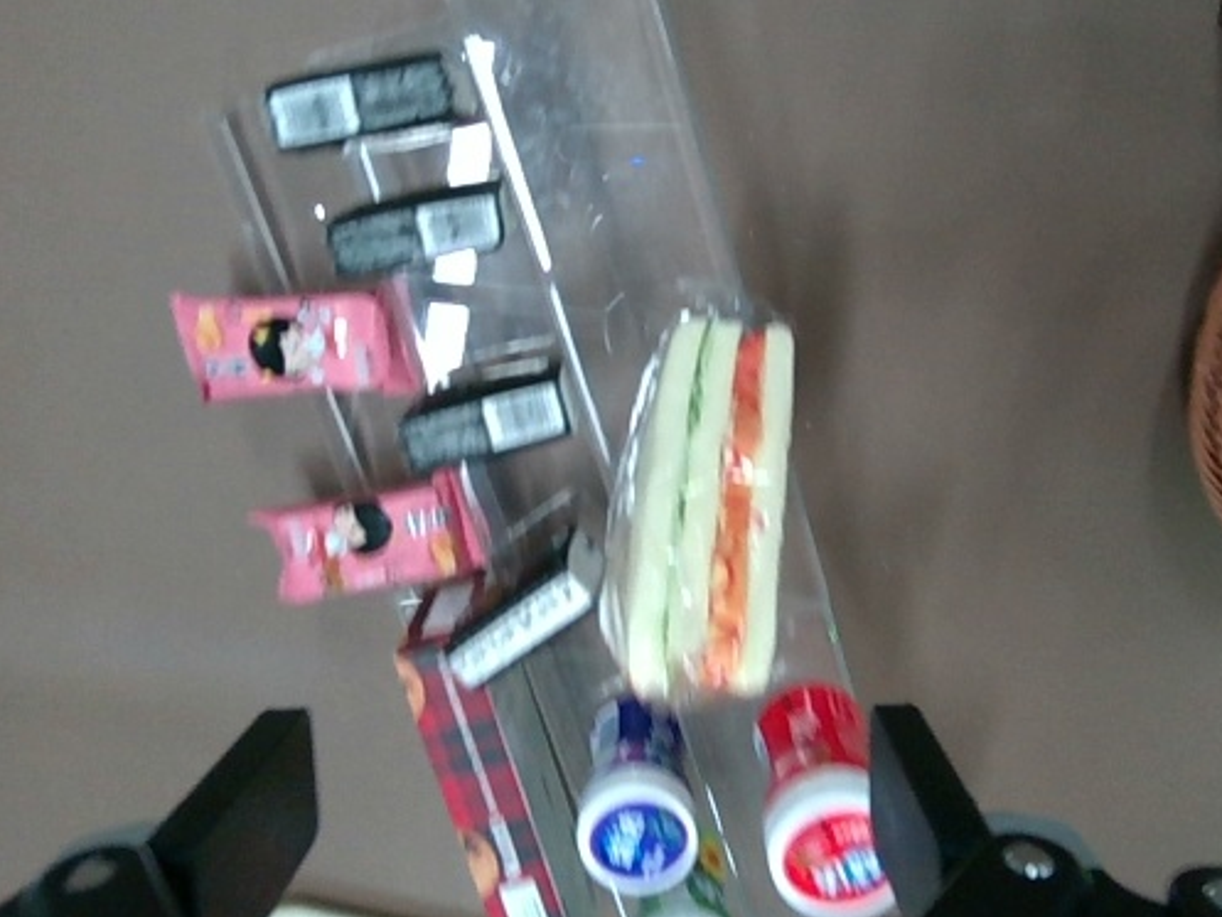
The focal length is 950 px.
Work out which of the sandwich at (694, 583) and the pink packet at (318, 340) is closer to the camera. the sandwich
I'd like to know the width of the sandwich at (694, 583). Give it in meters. 0.059 m
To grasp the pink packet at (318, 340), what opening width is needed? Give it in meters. 0.048 m
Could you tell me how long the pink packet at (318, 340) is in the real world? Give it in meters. 0.114 m
